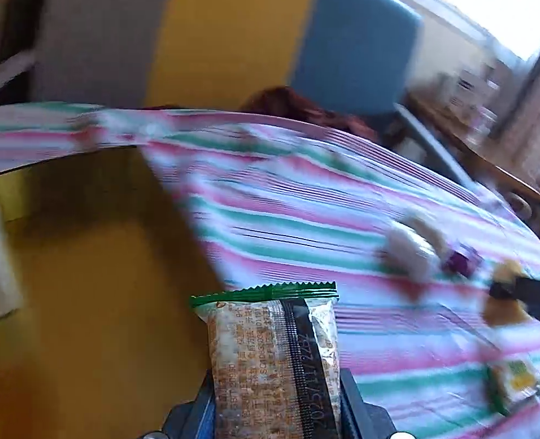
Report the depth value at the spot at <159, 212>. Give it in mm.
263 millimeters.

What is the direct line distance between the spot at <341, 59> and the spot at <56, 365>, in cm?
99 centimeters.

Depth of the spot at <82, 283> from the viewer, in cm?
22 centimeters.

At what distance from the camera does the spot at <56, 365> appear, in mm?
172 millimeters.

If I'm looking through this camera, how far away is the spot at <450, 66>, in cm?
124 centimeters.

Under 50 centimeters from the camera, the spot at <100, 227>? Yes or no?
Yes.

